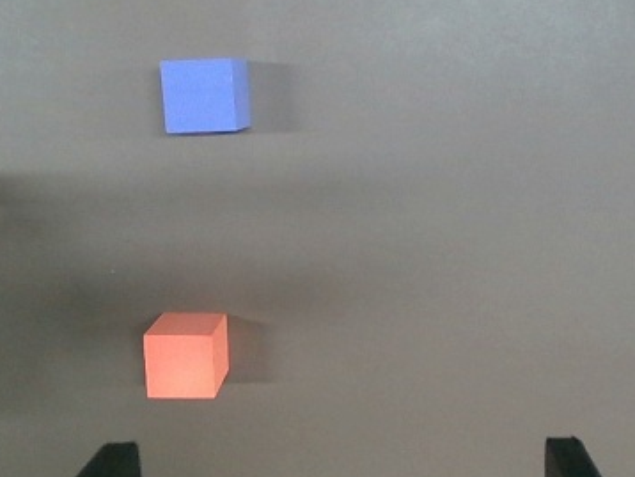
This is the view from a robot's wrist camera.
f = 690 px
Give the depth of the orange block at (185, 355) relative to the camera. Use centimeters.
The depth is 63.5 centimeters.

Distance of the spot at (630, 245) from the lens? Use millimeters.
It's roughly 625 millimeters from the lens.

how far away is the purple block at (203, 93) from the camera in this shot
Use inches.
Around 22.7 inches.

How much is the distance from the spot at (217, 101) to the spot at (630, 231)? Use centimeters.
That's roughly 39.5 centimeters.

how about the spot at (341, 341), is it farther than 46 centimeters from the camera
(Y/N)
Y

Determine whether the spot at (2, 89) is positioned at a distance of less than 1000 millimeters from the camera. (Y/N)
Y

